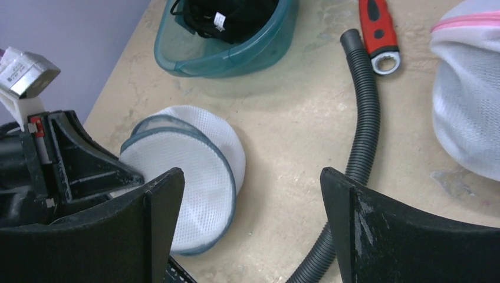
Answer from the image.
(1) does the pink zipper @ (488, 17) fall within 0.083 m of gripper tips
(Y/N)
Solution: N
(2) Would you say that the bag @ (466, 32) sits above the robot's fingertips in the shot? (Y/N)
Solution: Y
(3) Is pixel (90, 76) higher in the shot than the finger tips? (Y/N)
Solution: Y
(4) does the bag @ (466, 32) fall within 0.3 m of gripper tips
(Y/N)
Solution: Y
